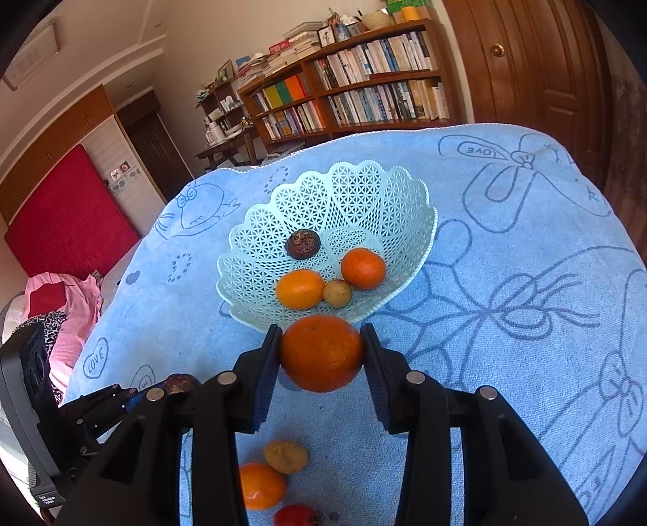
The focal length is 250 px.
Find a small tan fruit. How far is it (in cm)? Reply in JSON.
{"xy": [286, 455], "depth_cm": 12.6}
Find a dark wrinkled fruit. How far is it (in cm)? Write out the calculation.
Pixel: (304, 243)
Edges: (287, 251), (318, 236)
Size in pixels = √((318 − 287)² + (251 − 236)²) = 34 px
Actual size ≈ 3.8 cm
Distance = focal length × actual size / size in pixels = 250 × 3.8 / 34 = 27.9 cm
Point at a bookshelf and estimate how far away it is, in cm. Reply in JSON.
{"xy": [392, 86], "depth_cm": 100.5}
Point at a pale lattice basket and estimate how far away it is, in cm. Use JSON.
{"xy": [362, 205], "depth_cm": 28.1}
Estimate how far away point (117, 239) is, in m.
2.333
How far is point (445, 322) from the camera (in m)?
0.172
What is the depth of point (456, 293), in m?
0.184
